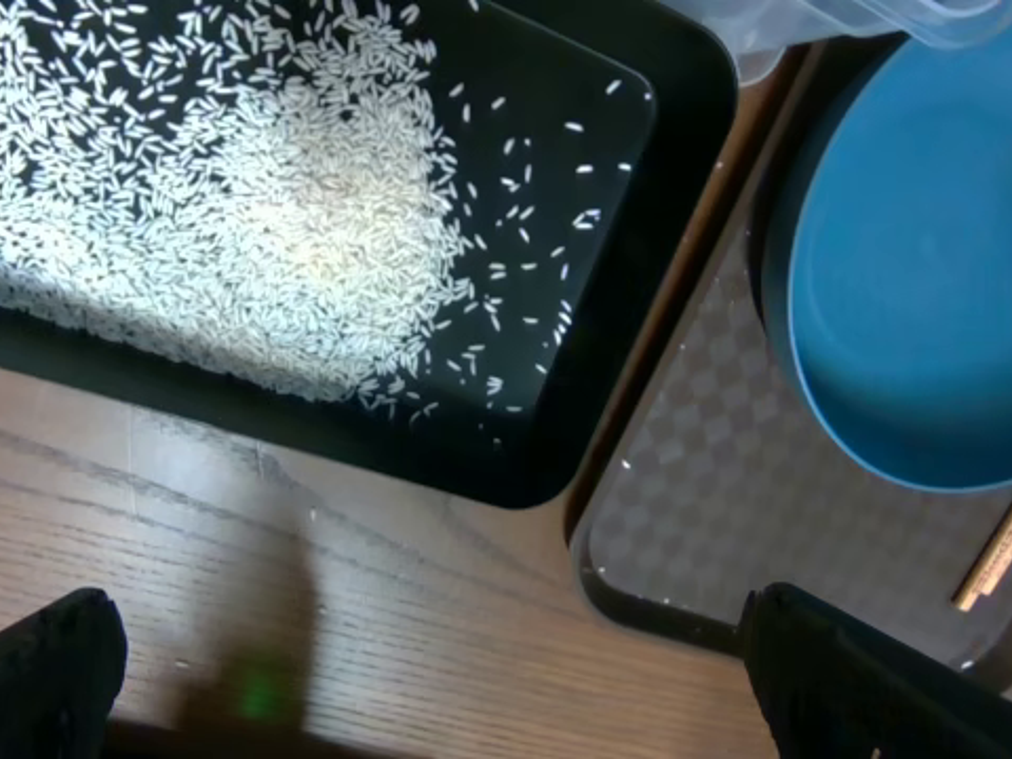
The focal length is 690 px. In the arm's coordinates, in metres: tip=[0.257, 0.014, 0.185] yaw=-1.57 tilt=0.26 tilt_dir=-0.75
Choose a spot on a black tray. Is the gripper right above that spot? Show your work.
Black tray: at (534, 51)
Spot straight below the gripper: (341, 340)
Gap right in the picture ≈ 0.075 m
Gap up in the picture ≈ 0.111 m
Picture right, in the arm's axes = (cos(yaw), sin(yaw)) = (cos(-1.57), sin(-1.57)) = (0.001, -1.000)
Picture up, in the arm's axes = (-sin(yaw), cos(yaw)) = (1.000, 0.001)
Move = gap right × picture right + gap up × picture up = 0.075 × (0.001, -1.000) + 0.111 × (1.000, 0.001) = (0.111, -0.075) m
New position = tip + move = (0.257, 0.014) + (0.111, -0.075) = (0.368, -0.061) m
Length of the move = √(0.111² + (-0.075)²) = 0.134 m
Lined up (within 0.02 m)? 0.134 ≥ 0.02, so no
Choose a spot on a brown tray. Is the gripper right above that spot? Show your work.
Brown tray: at (734, 507)
Spot straight below the gripper: (341, 340)
Gap right in the picture ≈ 0.190 m
Gap up in the picture ≈ -0.088 m
Picture right, in the arm's axes = (cos(yaw), sin(yaw)) = (cos(-1.57), sin(-1.57)) = (0.001, -1.000)
Picture up, in the arm's axes = (-sin(yaw), cos(yaw)) = (1.000, 0.001)
Move = gap right × picture right + gap up × picture up = 0.190 × (0.001, -1.000) + (-0.088) × (1.000, 0.001) = (-0.088, -0.190) m
New position = tip + move = (0.257, 0.014) + (-0.088, -0.190) = (0.169, -0.176) m
Length of the move = √((-0.088)² + (-0.190)²) = 0.209 m
Lined up (within 0.02 m)? 0.209 ≥ 0.02, so no
